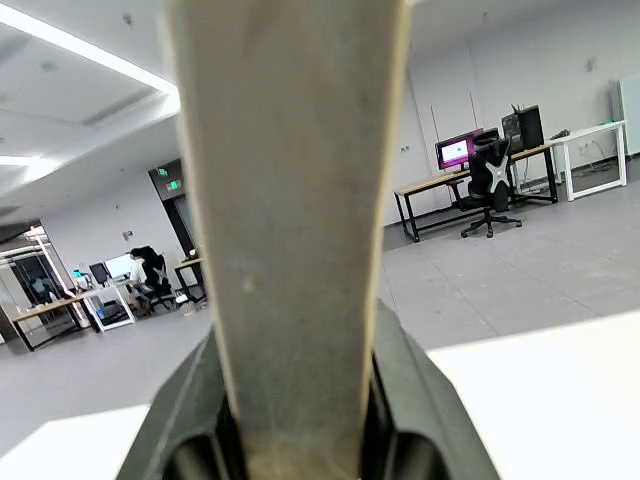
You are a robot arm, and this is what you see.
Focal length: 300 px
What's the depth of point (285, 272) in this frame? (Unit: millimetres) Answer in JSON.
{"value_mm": 51}
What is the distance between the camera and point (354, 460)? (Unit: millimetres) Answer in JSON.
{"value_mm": 62}
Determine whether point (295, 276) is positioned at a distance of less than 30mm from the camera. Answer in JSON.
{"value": false}
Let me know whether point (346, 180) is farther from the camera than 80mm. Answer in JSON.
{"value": false}
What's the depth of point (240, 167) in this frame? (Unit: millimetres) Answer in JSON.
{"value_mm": 45}
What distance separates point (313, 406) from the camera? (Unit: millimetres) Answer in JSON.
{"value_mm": 58}
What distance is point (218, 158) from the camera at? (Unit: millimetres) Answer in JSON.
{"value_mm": 44}
